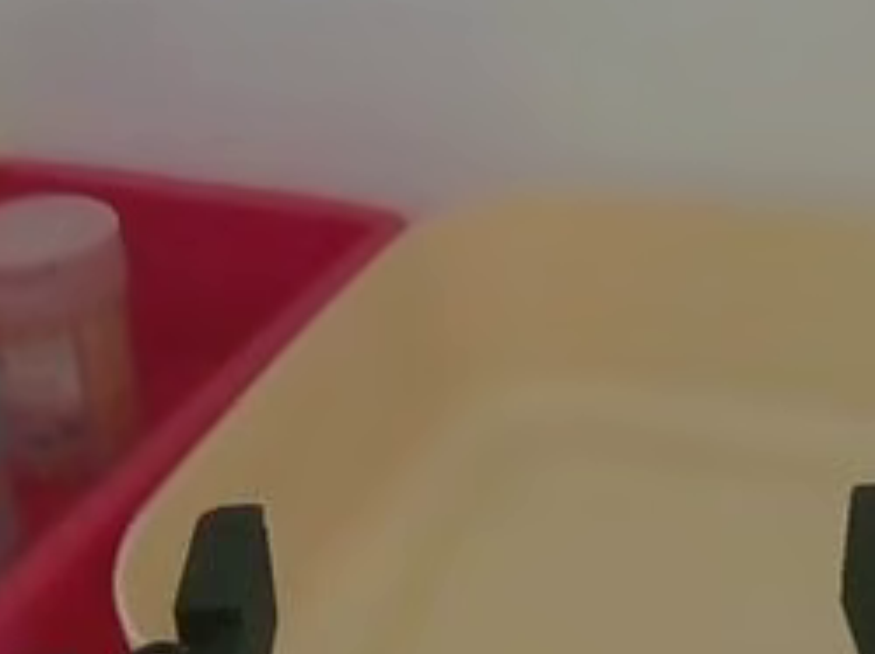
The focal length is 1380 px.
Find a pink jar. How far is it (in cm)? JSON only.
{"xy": [43, 260], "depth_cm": 40.3}
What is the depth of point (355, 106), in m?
0.491
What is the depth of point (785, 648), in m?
0.372
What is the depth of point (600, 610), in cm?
38.8
